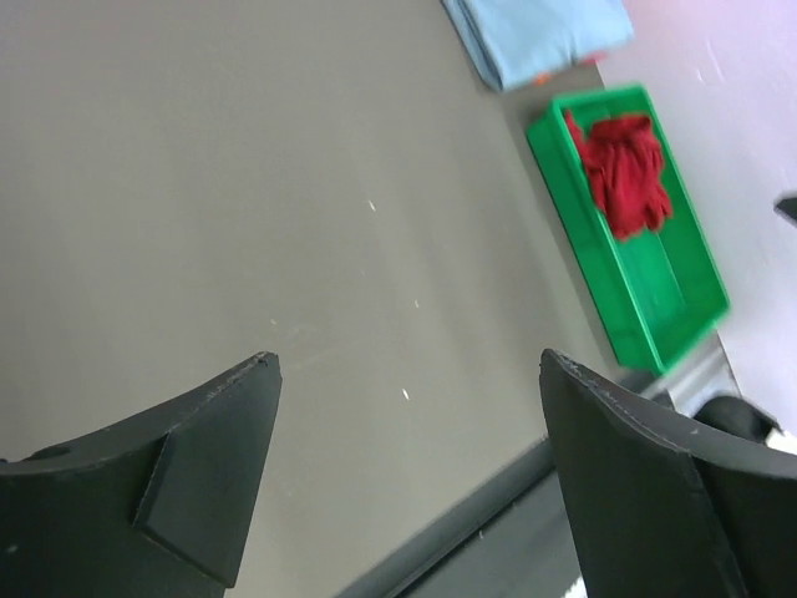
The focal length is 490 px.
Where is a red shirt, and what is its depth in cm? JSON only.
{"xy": [630, 175], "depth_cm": 58.6}
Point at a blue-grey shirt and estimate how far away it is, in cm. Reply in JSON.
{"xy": [542, 33], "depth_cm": 60.1}
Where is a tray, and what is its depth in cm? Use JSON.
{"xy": [678, 318], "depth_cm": 74.3}
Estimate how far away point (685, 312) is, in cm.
75.5
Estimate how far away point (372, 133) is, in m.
0.50
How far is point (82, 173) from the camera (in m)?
0.35
